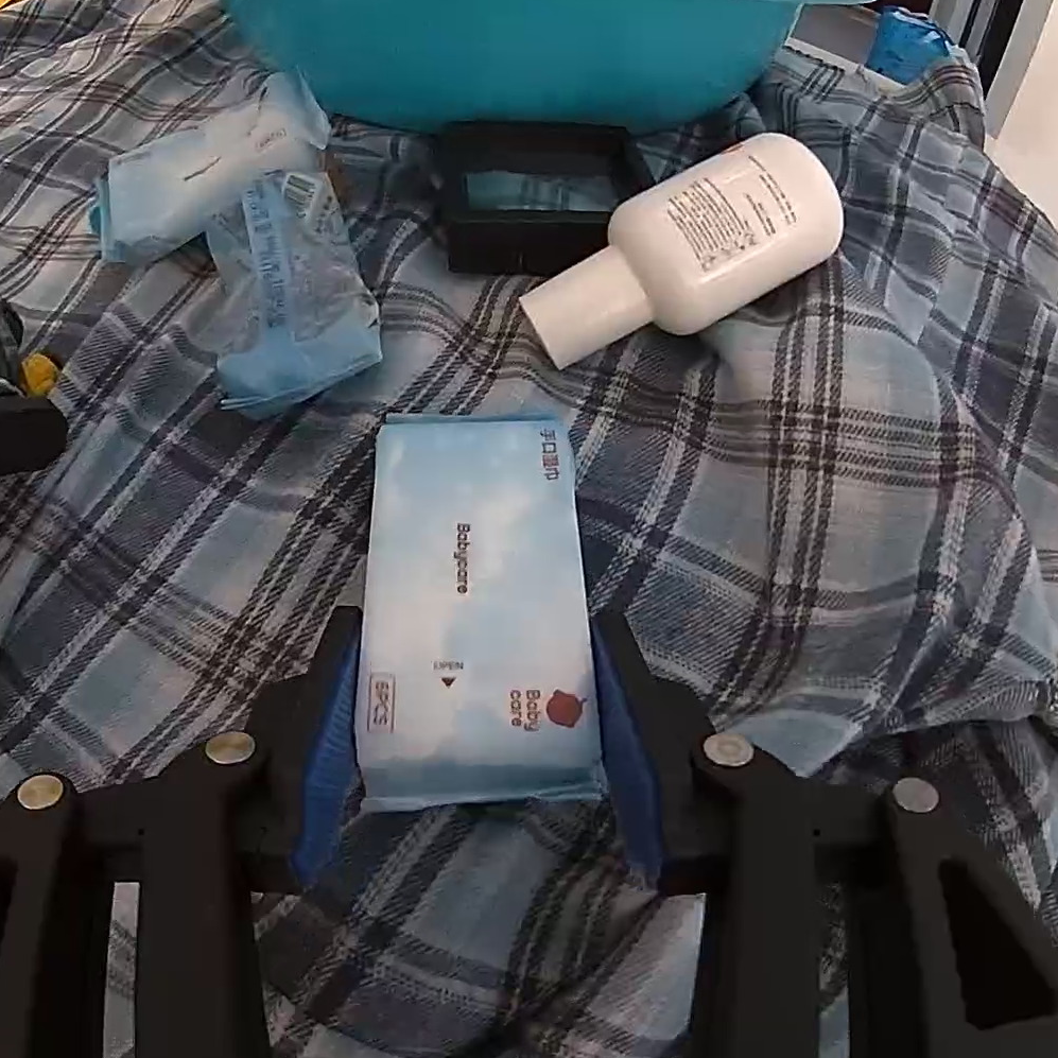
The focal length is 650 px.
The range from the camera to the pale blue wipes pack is 4.4 inches.
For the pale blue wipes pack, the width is 1.5 inches.
